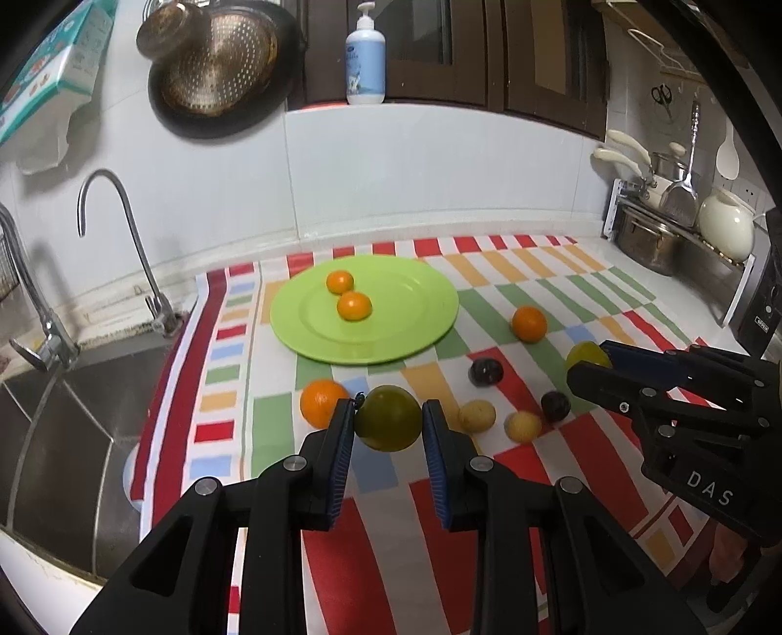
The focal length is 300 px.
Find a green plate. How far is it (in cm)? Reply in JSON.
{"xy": [411, 318], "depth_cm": 33.1}
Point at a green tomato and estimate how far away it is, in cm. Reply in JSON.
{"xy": [387, 418], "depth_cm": 10.9}
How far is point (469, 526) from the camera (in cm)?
6.5
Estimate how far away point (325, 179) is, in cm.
40.1
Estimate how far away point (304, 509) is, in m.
0.065
